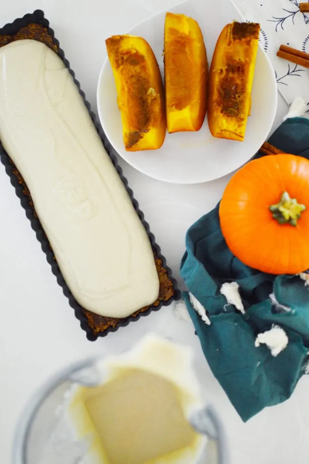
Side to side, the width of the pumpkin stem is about 3.5 centimetres.
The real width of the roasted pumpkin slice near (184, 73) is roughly 4.8 centimetres.
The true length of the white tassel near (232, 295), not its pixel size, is 4.2 centimetres.
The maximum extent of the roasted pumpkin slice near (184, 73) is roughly 13.1 centimetres.
